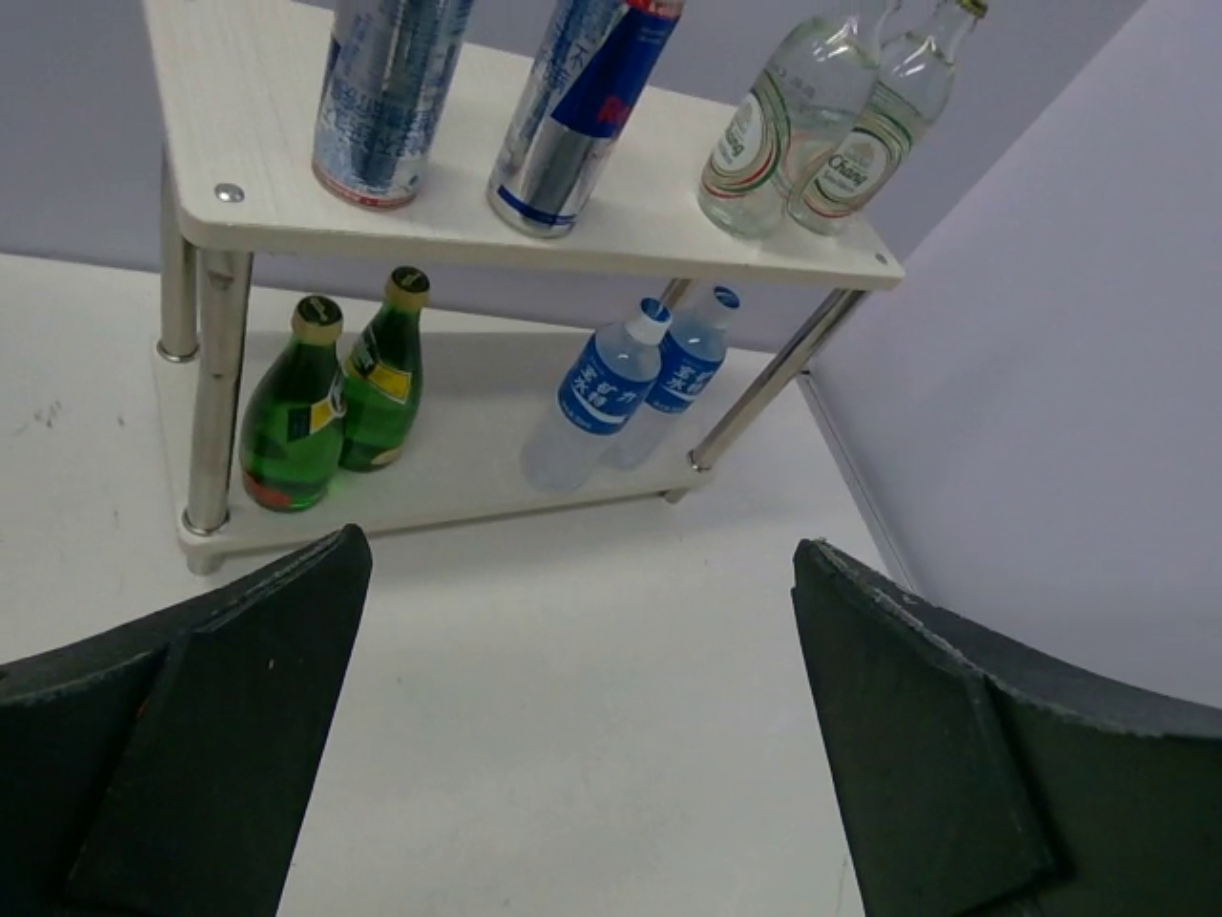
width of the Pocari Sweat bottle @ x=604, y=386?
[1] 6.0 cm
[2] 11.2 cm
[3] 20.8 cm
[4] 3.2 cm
[1] 6.0 cm
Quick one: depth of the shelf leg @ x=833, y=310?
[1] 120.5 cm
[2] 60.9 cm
[2] 60.9 cm
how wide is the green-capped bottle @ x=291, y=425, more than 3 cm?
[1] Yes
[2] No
[1] Yes
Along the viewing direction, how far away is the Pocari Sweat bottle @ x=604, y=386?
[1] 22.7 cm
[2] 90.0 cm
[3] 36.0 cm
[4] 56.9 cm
[4] 56.9 cm
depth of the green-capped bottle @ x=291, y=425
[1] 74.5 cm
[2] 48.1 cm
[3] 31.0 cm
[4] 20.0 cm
[2] 48.1 cm
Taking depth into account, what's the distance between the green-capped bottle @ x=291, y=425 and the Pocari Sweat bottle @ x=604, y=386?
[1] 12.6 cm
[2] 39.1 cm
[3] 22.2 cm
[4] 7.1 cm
[3] 22.2 cm
